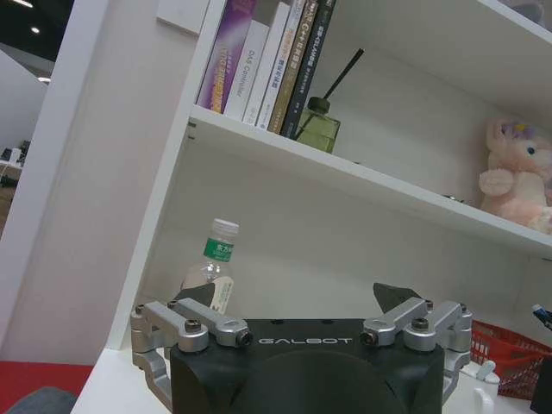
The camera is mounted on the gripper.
depth of the spot at pixel [193, 194]
(1) 0.694 meters
(2) 0.313 meters
(3) 0.467 meters
(4) 1.034 meters
-> (1)
I need to know which of the spot at pixel [433, 173] and the spot at pixel [36, 35] is farther from the camera.
(1) the spot at pixel [36, 35]
(2) the spot at pixel [433, 173]
-> (1)
The spot at pixel [285, 249] — depth?
(1) 1.258 meters
(2) 0.754 meters
-> (2)
From this vantage point, how far off is the spot at pixel [89, 392]?
(1) 0.716 meters
(2) 0.358 meters
-> (2)
